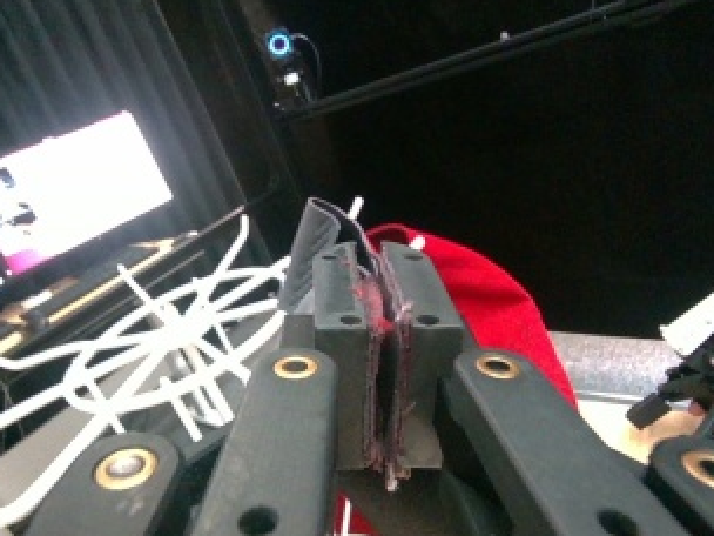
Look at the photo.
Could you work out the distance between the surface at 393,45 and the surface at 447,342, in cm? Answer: 137.1 centimetres
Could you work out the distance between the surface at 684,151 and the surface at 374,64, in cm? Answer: 75.3 centimetres
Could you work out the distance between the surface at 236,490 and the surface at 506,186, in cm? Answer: 138.4 centimetres
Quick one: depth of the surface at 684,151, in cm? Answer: 109.0 centimetres
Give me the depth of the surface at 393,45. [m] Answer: 1.321 metres
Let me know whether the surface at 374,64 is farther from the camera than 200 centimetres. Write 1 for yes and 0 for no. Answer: 0
